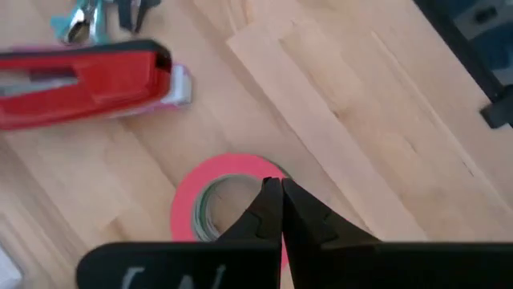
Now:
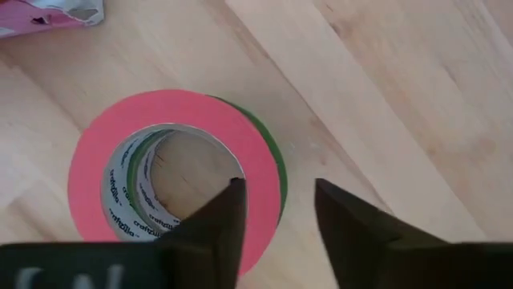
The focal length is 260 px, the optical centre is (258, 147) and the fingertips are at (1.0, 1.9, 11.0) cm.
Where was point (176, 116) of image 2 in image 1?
[234, 169]
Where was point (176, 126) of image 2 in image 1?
[232, 175]
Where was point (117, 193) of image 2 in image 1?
[196, 219]
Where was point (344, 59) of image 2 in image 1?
[342, 134]
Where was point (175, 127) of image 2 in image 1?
[231, 176]
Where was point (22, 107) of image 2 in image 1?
[131, 159]
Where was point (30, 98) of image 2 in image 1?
[137, 153]
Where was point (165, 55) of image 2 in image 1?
[226, 127]
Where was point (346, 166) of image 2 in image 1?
[343, 204]
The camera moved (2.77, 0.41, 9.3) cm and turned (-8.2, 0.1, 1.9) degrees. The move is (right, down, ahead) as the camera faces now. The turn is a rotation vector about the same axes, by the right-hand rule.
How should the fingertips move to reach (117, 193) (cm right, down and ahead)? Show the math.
Match in image 1: (196, 219)
Lens distortion: small
With the camera's turn undone = (196, 219) rotated by (8.2, -0.1, -1.9) degrees = (199, 182)
Shift in x = 199 - 117 = 82 px
Pixels from centre = 199 - 258 = -59 px
Depth = (focal length * move right - pixels from centre * move ahead) / shift = (260 * 2.77 - (-59) * 9.3) / 82 = (720.2 - (-548.7)) / 82 = 1268.9 / 82 = 15.5 cm
Right of the camera = (x - centre x) * depth / focal length = (117 - 258) * 15.5 / 260 = -8.4 cm
Down from the camera = (y - centre y) * depth / focal length = (193 - 147) * 15.5 / 260 = 2.7 cm
From the fingertips = (right, down, depth) - fingertips = (-8.4, 2.7, 15.5) - (1.0, 1.9, 11.0) = (-9.4, 0.8, 4.5) cm
Between the fingers? no
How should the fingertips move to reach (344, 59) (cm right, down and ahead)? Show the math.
Match in image 1: (342, 134)
Lens distortion: small
With the camera's turn undone = (342, 134) rotated by (8.2, -0.1, -1.9) degrees = (342, 93)
Shift in y = 93 - 59 = 34 px
Pixels from centre = 93 - 147 = -54 px
Depth = (focal length * move down - pixels from centre * move ahead) / shift = (260 * 0.41 - (-54) * 9.3) / 34 = (106.6 - (-502.2)) / 34 = 608.8 / 34 = 17.9 cm
Right of the camera = (x - centre x) * depth / focal length = (344 - 258) * 17.9 / 260 = 5.9 cm
Down from the camera = (y - centre y) * depth / focal length = (59 - 147) * 17.9 / 260 = -6.1 cm
From the fingertips = (right, down, depth) - fingertips = (5.9, -6.1, 17.9) - (1.0, 1.9, 11.0) = (4.9, -8.0, 6.9) cm
Between the fingers? no
